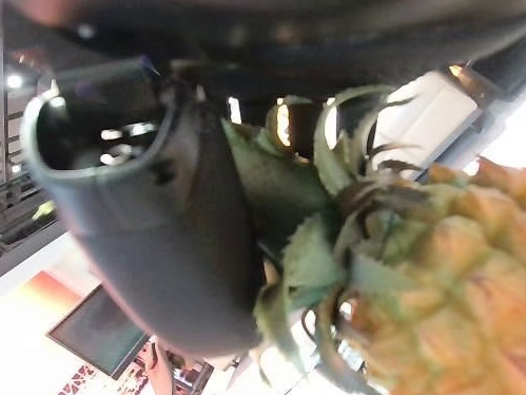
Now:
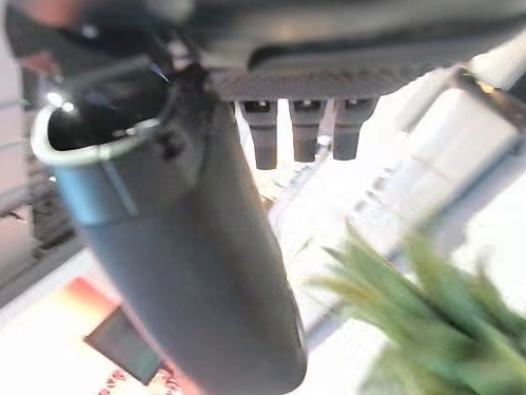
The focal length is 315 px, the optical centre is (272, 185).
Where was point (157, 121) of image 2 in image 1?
moved
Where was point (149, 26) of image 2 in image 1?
on the gripper
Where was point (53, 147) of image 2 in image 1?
on the gripper
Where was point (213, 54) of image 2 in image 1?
moved
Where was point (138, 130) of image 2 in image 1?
moved
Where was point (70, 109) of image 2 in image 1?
on the gripper
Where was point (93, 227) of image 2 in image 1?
on the gripper
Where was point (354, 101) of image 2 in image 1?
on the gripper
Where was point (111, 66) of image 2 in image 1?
on the gripper
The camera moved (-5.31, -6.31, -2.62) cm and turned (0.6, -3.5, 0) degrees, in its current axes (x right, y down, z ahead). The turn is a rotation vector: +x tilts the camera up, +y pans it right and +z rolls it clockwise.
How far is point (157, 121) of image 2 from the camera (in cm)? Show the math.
In image 1: it moved, so can't triangulate
Estimated depth: about 5.5 cm
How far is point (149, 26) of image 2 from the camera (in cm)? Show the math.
In image 1: it moves with the camera, so can't triangulate
Estimated depth: about 4.7 cm
